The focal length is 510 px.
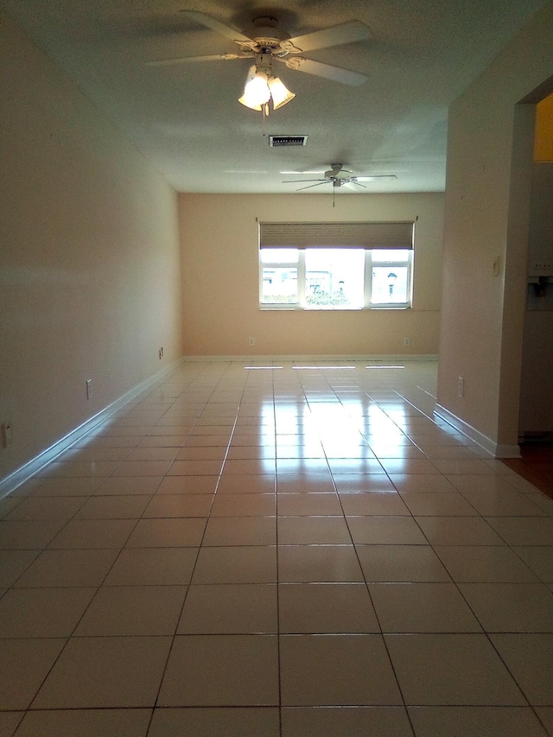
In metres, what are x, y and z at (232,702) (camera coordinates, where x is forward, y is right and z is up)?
(1.33, -0.12, -0.88)

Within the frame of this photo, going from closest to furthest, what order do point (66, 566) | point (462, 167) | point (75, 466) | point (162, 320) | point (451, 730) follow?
point (451, 730), point (66, 566), point (75, 466), point (462, 167), point (162, 320)

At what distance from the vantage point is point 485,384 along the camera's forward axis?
3.46 metres

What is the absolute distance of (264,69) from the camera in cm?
291

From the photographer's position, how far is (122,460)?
331 centimetres

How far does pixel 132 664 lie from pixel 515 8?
11.3ft

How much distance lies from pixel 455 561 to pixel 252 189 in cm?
636

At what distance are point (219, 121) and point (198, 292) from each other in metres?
3.70

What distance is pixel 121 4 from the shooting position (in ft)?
8.71

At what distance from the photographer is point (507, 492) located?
2.73 metres

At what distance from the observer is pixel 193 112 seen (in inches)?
163

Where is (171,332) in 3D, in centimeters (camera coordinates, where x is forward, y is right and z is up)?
(713, -147, 51)

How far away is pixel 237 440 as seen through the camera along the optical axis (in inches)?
146

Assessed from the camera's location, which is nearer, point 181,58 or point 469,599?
point 469,599

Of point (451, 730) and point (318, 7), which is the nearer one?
point (451, 730)

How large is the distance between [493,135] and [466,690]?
320 centimetres

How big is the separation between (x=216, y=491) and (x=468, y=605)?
1429 mm

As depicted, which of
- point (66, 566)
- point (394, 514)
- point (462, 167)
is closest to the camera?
point (66, 566)

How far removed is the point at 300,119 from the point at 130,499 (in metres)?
3.45

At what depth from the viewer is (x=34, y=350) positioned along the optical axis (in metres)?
3.07

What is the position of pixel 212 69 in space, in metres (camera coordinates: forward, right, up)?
(3.35, -0.42, 1.97)

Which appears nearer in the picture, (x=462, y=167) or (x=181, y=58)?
(x=181, y=58)

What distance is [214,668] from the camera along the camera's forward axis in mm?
1458
